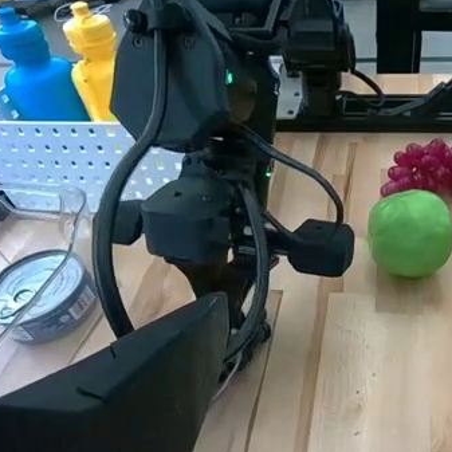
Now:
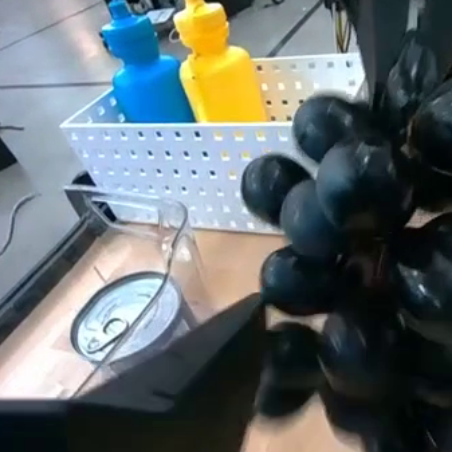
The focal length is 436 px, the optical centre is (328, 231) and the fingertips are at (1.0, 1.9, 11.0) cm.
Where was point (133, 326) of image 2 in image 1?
[41, 294]
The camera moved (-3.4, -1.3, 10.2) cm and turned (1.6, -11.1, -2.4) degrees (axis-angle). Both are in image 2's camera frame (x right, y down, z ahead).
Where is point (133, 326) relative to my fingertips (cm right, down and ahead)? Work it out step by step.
In image 1: (41, 294)
Lens distortion: small
Corrected for the turn = (41, 294) rotated by (-1.6, 11.1, 2.4) degrees = (146, 290)
Parallax in y = 290 - 326 = -36 px
Pixels from centre = 290 - 231 = 59 px
Depth = (focal length * move down - pixels from centre * move ahead) / parallax = (436 * (-1.3) - 59 * 10.2) / (-36) = (-566.8 - 601.8) / (-36) = -1168.6 / (-36) = 32.5 cm
Right of the camera ~ -14.7 cm
Down from the camera ~ 7.1 cm
From the fingertips = (right, down, depth) - fingertips = (-14.7, 7.1, 32.5) - (1.0, 1.9, 11.0) = (-15.7, 5.2, 21.5) cm
Is that point where the fingertips would close? no
